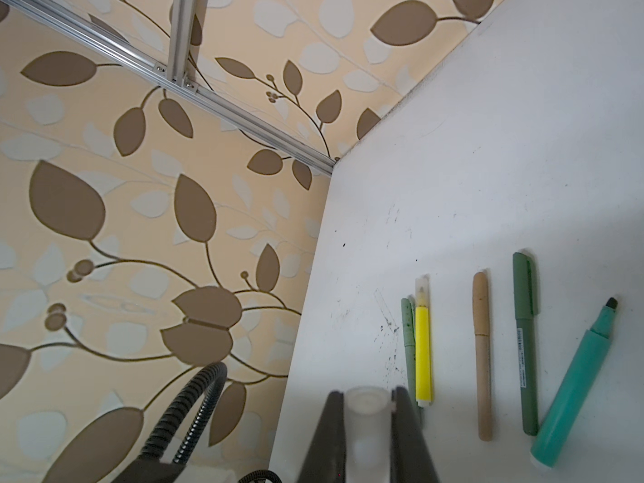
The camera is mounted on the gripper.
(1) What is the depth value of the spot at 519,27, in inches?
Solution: Estimated at 14.6 in.
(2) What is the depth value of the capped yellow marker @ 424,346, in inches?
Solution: Estimated at 13.1 in.
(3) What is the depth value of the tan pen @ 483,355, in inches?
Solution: Estimated at 10.4 in.
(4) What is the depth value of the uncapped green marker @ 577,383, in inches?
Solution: Estimated at 7.7 in.
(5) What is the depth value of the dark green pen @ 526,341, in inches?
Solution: Estimated at 9.2 in.
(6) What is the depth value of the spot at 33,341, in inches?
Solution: Estimated at 22.1 in.
